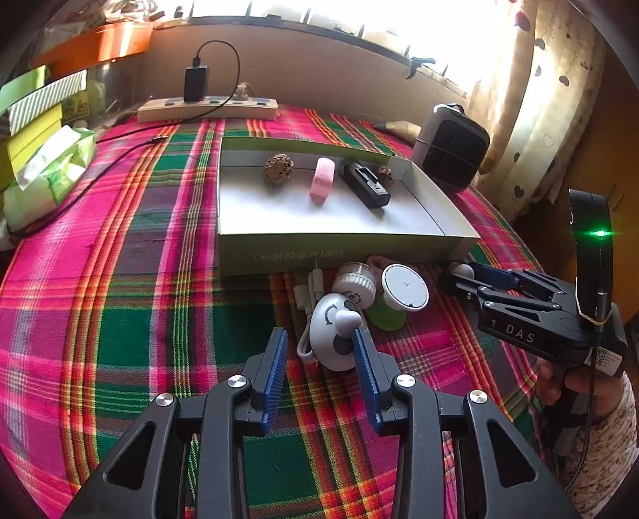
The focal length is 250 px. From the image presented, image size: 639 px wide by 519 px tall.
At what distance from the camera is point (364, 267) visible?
0.150 metres

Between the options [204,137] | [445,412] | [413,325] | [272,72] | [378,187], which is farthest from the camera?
[272,72]

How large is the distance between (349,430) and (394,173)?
0.298 metres

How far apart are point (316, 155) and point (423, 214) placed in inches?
5.63

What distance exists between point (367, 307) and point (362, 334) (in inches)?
1.54

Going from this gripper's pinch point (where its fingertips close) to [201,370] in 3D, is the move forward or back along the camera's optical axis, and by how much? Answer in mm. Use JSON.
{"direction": "back", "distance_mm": 20}

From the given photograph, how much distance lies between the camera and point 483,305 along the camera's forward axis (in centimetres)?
13.2

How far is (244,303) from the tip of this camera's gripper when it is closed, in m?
0.049

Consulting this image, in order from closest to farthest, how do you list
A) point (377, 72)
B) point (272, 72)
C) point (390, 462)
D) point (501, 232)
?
point (390, 462) → point (501, 232) → point (272, 72) → point (377, 72)

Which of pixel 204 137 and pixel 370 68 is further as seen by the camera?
pixel 370 68

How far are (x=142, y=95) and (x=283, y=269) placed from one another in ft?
2.014

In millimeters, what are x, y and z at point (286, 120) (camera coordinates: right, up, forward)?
(-58, 273, 382)

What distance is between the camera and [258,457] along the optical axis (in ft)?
0.297

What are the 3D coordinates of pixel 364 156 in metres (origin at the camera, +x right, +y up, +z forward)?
(0.053, 0.137, 0.267)

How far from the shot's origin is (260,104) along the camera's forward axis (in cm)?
34.2

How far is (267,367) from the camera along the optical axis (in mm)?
84

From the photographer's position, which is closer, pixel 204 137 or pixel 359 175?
pixel 359 175

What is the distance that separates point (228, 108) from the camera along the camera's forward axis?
32.2 cm

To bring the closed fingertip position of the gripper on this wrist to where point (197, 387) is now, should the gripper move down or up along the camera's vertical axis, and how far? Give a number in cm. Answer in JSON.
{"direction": "down", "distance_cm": 2.4}

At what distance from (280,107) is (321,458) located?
0.565 m

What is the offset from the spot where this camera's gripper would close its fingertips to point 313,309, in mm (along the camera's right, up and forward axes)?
(-3, 13, 11)

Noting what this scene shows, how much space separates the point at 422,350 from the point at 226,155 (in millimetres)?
247

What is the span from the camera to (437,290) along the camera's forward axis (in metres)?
0.196

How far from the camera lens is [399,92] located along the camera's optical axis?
0.515 m

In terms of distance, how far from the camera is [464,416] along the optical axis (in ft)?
0.195

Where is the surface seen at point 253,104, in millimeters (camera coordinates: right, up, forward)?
(-113, 286, 339)

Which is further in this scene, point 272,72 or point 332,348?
point 272,72
